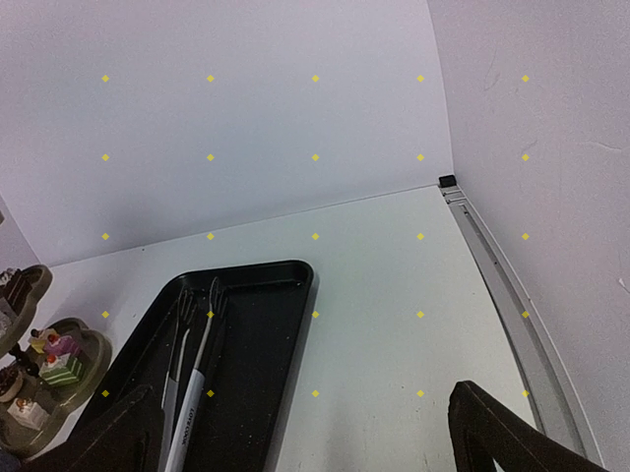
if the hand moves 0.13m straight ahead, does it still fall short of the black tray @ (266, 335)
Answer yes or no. Yes
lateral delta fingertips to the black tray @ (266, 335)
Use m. 0.046m left
